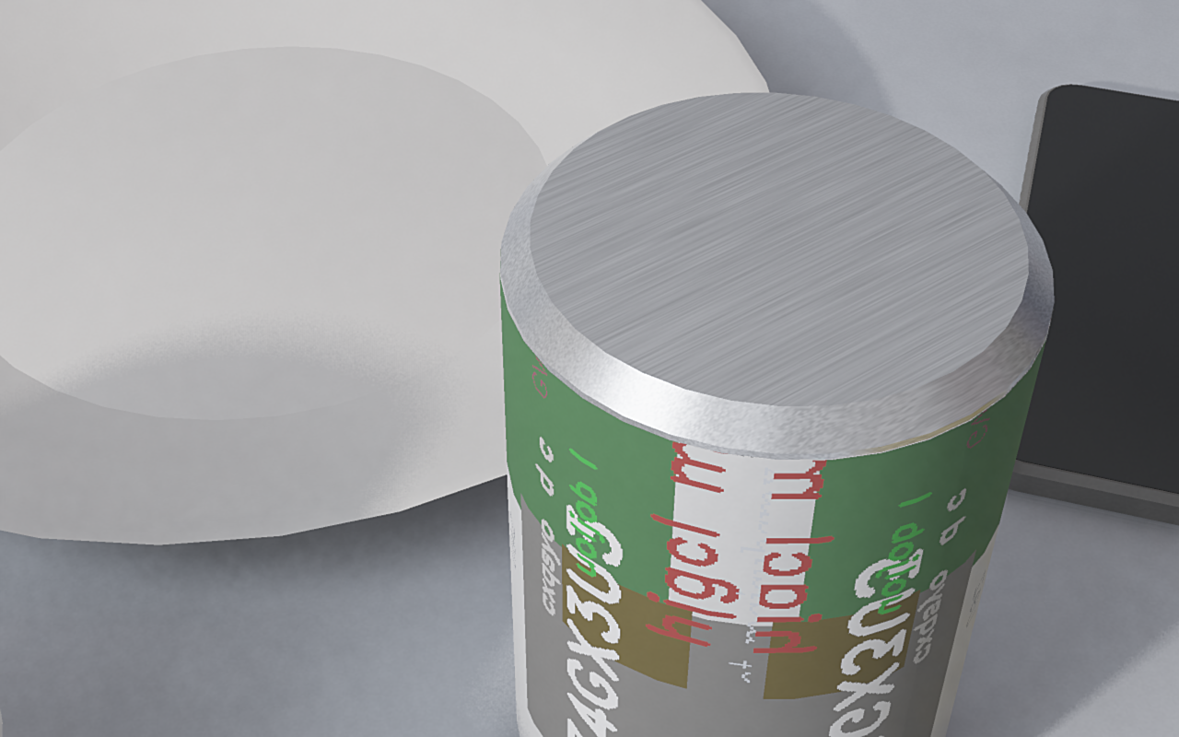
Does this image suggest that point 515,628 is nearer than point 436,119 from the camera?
Yes

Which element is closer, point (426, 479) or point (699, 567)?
point (699, 567)

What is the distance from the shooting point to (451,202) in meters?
0.406

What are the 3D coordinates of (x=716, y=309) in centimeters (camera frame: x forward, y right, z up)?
(21.7, 1.6, 0.8)

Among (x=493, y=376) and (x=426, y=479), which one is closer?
(x=426, y=479)

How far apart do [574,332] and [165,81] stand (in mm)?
260

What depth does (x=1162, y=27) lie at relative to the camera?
47.1 cm

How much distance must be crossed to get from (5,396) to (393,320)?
82 millimetres

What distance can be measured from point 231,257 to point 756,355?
0.680 ft

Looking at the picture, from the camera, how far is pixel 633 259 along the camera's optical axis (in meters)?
0.224

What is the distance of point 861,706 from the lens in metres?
0.243

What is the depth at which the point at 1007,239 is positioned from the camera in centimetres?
22.8

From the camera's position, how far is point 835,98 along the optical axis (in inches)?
17.53

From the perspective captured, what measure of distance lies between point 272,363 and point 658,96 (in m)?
0.119

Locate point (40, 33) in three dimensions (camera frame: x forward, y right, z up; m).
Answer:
(0.444, -0.142, 0.087)

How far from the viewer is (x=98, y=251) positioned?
1.284 ft

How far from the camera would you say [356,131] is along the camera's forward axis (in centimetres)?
42.6
